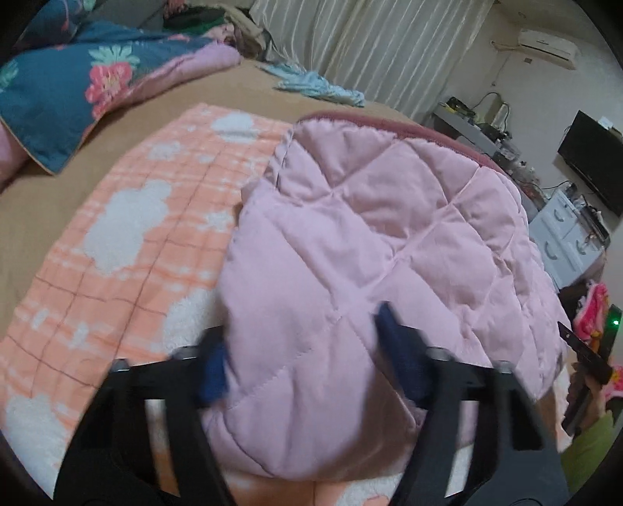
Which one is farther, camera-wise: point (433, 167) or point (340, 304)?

point (433, 167)

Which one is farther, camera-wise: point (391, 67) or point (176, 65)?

point (391, 67)

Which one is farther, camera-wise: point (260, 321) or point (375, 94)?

point (375, 94)

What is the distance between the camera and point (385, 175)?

about 177mm

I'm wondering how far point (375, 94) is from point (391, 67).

about 383mm

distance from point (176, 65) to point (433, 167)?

about 700mm

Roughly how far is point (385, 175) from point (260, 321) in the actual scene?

about 143mm

